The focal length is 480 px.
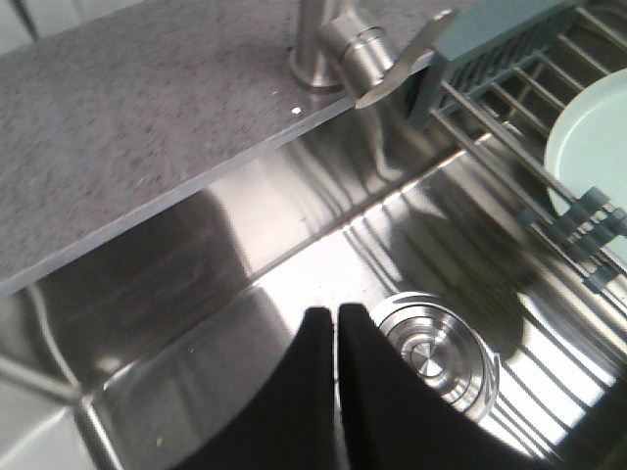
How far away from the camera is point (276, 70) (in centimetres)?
37.5

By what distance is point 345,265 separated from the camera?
1.690 ft

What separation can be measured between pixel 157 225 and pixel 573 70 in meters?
0.407

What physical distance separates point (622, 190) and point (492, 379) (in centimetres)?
21.2

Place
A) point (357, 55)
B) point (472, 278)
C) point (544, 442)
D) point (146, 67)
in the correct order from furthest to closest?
point (472, 278) → point (544, 442) → point (146, 67) → point (357, 55)

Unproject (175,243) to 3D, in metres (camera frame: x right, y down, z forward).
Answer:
(-0.090, 0.021, 0.343)

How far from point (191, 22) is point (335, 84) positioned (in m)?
0.141

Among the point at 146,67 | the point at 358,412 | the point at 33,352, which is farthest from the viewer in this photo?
the point at 146,67

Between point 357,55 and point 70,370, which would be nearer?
point 357,55

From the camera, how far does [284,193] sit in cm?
38.3

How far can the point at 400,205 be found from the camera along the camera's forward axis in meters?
0.552

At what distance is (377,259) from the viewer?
52.3 centimetres

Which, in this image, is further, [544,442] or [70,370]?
[544,442]

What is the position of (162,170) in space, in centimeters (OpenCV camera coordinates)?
(-9.4, -2.9, 32.3)

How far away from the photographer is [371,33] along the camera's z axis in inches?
12.06

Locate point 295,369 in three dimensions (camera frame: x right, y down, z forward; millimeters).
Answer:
(-1, 26, 81)

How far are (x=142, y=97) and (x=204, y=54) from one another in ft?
0.205

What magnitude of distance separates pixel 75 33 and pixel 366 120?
23.5 cm

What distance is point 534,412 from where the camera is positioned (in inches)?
18.17

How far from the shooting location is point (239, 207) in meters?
0.358

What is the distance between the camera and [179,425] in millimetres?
422

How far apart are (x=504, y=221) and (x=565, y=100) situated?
14.9 centimetres

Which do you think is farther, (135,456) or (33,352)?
(135,456)
